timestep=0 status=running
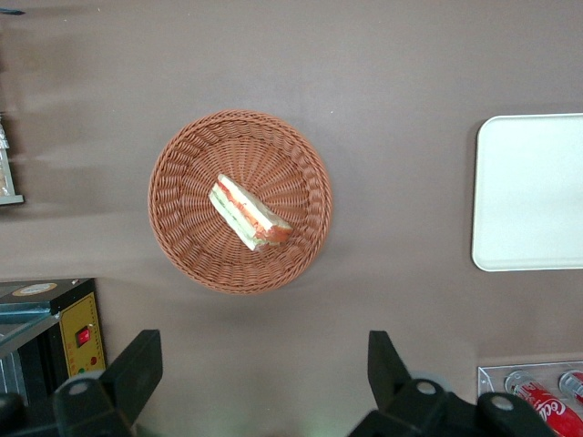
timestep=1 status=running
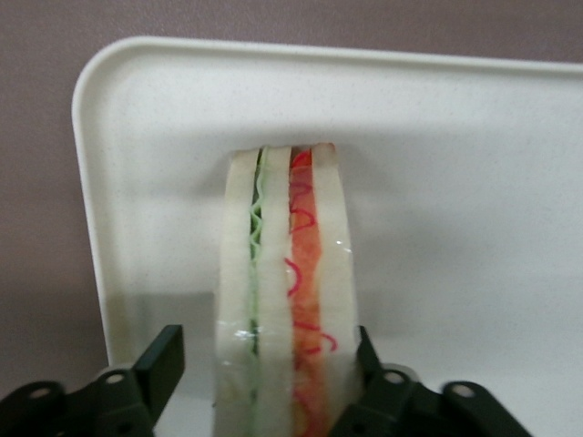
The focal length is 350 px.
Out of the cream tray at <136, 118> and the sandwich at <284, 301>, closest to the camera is the sandwich.
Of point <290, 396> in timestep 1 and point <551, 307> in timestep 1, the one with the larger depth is point <551, 307> in timestep 1.
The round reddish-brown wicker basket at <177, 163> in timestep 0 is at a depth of 0.573 metres.
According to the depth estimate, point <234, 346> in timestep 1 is 0.117 metres from the camera.
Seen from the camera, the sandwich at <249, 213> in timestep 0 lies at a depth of 0.515 metres.
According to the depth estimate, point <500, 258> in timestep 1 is 0.194 metres from the camera.
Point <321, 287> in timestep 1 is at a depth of 0.126 metres.
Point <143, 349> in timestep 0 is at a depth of 0.131 metres.
